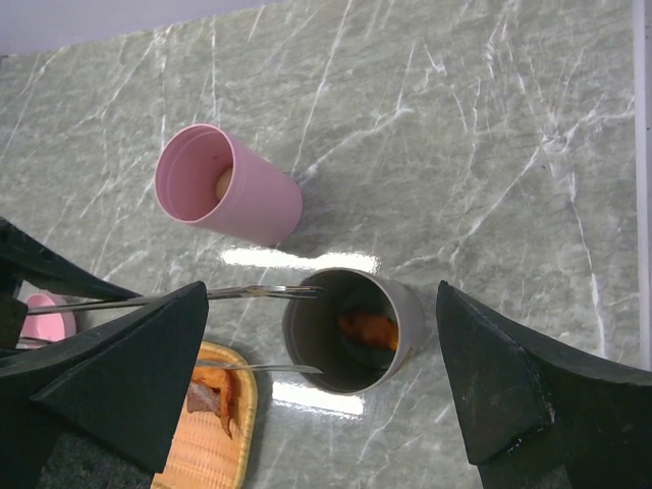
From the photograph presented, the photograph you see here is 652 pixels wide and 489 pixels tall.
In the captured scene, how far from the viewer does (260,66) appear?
0.60 m

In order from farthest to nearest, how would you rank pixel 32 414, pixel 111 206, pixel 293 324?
pixel 111 206, pixel 293 324, pixel 32 414

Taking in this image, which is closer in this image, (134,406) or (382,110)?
(134,406)

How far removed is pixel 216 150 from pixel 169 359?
394 mm

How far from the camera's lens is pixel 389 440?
0.45 metres

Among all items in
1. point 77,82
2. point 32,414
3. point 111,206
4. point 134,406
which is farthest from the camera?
point 77,82

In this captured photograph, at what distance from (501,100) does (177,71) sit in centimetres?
50.3

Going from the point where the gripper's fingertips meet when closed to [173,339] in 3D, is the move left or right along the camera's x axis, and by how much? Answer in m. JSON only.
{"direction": "left", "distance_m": 0.042}

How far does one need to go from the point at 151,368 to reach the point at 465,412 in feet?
0.29

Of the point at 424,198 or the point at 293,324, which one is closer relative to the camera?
the point at 293,324

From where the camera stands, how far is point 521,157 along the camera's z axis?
0.45 metres

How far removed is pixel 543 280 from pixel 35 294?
732 mm

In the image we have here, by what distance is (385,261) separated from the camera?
0.49 metres

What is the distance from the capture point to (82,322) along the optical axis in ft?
2.10

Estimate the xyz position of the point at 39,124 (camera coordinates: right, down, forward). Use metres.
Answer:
(-0.562, -0.224, 0.756)

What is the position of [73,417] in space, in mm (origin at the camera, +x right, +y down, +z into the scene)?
(-49, 33, 74)

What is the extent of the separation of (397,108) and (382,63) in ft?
0.23

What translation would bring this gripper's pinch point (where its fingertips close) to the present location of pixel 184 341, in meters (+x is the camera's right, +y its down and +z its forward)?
(-0.042, 0.013, -0.022)

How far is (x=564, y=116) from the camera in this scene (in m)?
0.44

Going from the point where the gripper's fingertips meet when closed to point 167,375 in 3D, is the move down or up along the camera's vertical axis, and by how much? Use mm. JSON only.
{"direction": "down", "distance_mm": 20}

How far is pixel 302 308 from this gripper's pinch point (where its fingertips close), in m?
0.23

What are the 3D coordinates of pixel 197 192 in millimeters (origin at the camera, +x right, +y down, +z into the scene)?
(-166, -61, 486)

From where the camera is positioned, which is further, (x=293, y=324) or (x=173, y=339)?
(x=293, y=324)

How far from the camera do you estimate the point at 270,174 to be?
46.2 cm

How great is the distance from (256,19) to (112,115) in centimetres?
30.1

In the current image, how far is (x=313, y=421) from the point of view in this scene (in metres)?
0.48

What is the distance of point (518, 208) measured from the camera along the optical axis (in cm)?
44.5
